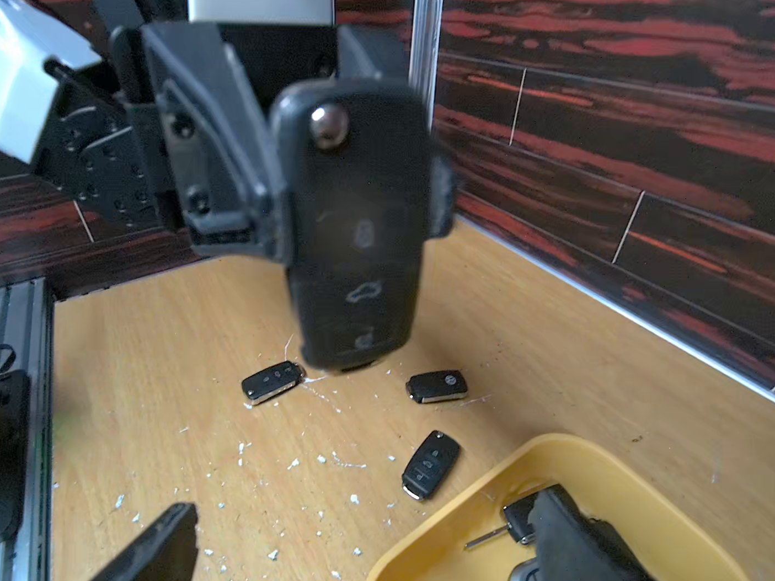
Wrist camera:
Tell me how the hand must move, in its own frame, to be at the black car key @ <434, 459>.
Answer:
7.1 centimetres right, 19.2 centimetres down, 19.6 centimetres forward
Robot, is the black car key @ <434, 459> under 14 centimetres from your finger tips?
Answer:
no
